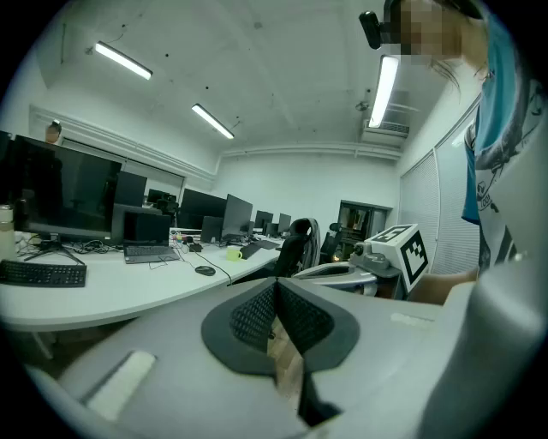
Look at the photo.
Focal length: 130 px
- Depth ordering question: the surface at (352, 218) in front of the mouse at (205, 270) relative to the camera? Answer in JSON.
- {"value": false}
